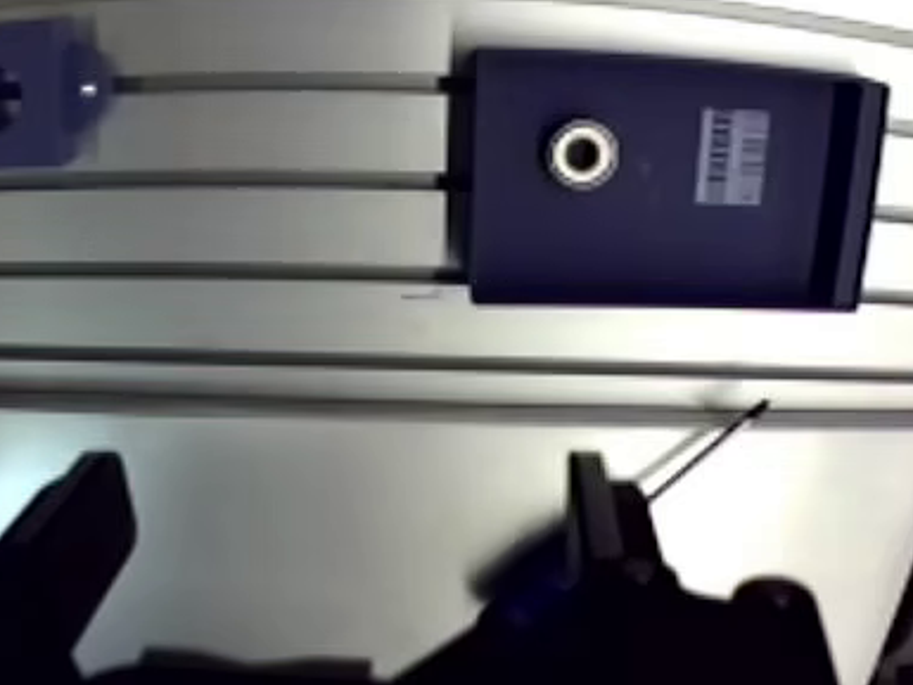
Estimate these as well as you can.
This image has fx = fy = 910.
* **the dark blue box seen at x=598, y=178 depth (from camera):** 442 mm
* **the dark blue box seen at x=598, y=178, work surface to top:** 29 mm
